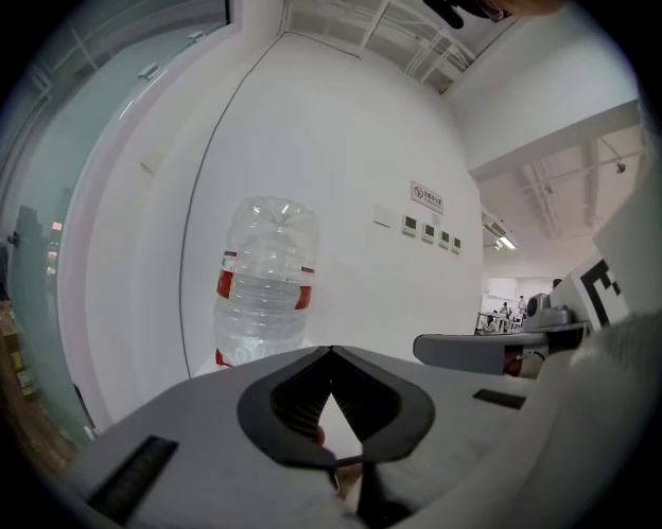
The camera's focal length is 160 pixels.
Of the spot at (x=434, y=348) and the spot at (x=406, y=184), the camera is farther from the spot at (x=406, y=184).
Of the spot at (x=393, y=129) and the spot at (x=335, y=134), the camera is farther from the spot at (x=393, y=129).
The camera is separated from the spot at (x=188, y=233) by 46 centimetres.
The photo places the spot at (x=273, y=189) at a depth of 56 centimetres.
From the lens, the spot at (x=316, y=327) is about 60 centimetres away.
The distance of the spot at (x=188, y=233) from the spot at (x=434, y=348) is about 72 centimetres.
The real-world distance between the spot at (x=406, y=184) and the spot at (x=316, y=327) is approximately 83 centimetres.
